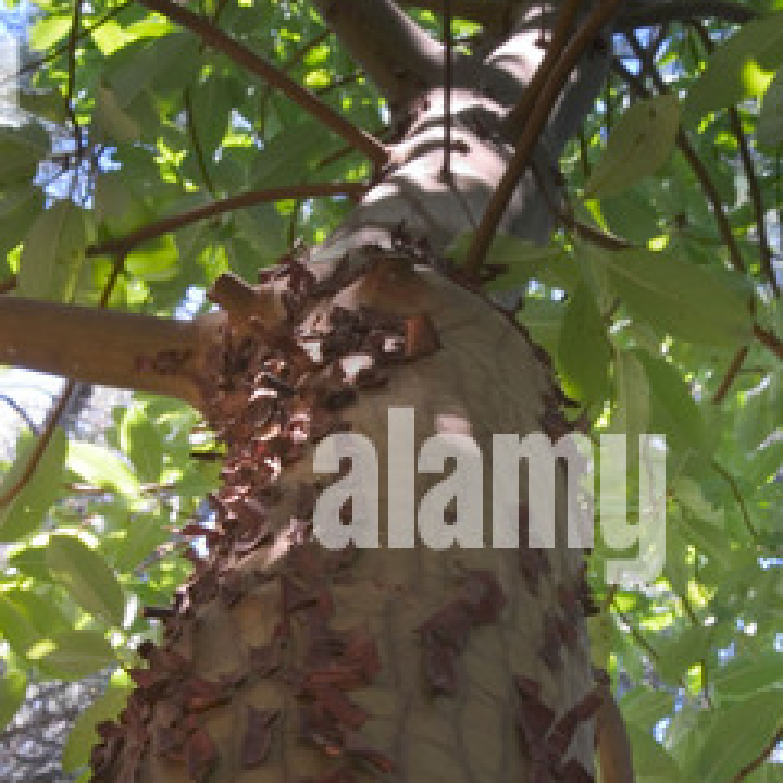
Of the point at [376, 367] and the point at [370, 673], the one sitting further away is the point at [376, 367].
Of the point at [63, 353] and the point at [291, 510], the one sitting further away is the point at [63, 353].
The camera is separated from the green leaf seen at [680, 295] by 1.46 metres.
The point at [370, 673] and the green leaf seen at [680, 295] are 0.40 metres apart.
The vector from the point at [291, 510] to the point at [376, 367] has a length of 0.13 metres.
